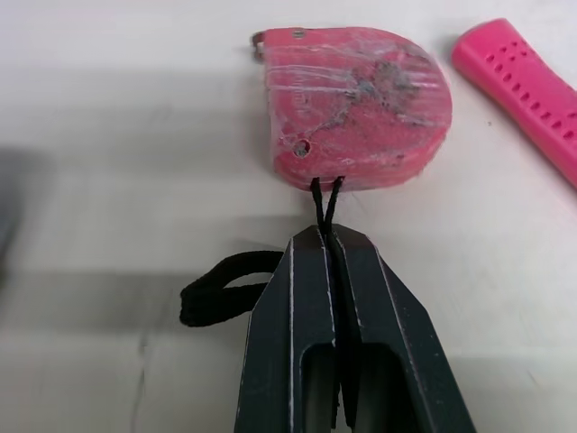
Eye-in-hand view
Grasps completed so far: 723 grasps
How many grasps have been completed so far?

So far, 723 grasps have been completed.

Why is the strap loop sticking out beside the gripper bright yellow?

The strap loop beside the gripper is actually black, not yellow.

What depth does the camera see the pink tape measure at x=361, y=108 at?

The camera is separated from the pink tape measure at x=361, y=108 by 0.109 meters.

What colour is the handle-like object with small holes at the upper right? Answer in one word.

Pink

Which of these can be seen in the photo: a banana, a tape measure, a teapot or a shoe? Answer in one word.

Tape-measure

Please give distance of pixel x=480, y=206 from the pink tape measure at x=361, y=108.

A string stretched from pixel x=480, y=206 to the pink tape measure at x=361, y=108 would measure 0.049 meters.

